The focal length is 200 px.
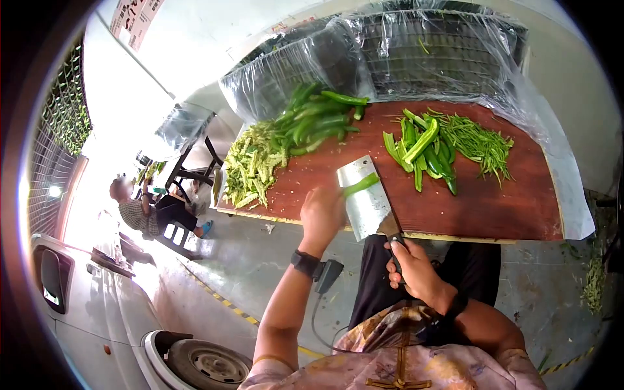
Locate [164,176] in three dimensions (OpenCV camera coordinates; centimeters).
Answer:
(-130.1, -23.9, 115.7)

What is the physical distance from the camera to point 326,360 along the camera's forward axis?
24.3 cm

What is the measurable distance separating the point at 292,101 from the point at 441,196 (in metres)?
0.49

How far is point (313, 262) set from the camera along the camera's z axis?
36.1cm

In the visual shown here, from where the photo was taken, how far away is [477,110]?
1.288 ft

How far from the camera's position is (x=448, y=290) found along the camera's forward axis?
0.826ft

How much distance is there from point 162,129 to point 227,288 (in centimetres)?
129.5

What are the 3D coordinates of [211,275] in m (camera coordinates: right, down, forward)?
(-1.012, 0.590, 1.414)

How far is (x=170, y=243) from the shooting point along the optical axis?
1.61m

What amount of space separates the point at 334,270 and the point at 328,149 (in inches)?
12.31

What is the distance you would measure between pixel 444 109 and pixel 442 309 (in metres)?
0.49

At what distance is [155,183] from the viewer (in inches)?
47.30

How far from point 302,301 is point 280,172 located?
0.36 metres

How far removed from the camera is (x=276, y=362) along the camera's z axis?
219 millimetres

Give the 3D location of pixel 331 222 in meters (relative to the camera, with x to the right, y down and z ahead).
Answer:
(0.004, 0.031, 0.371)

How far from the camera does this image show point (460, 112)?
1.334 feet

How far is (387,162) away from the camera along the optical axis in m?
0.43
